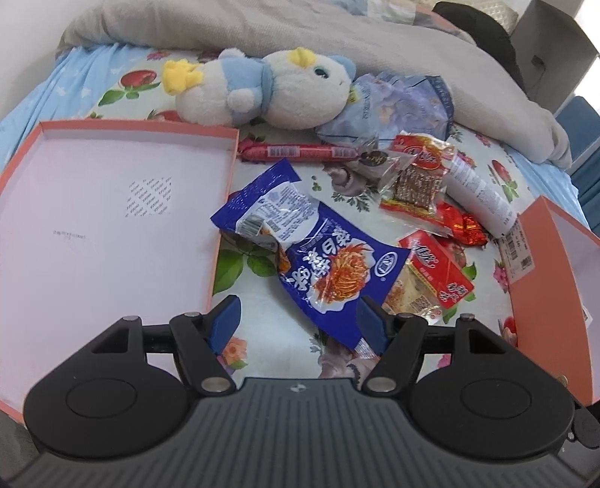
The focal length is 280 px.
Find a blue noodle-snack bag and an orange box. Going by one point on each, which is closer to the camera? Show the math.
Blue noodle-snack bag: pixel (330, 263), depth ≈ 26.4 cm
Orange box: pixel (534, 249), depth ≈ 30.0 cm
Depths: 26.4 < 30.0
Closer to the camera: blue noodle-snack bag
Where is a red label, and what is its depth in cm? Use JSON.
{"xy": [428, 258], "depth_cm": 30.9}
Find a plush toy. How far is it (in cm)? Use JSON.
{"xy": [299, 88], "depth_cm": 30.4}
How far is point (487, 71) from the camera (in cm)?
61.5
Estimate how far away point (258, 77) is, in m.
0.301
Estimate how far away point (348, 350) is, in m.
0.242
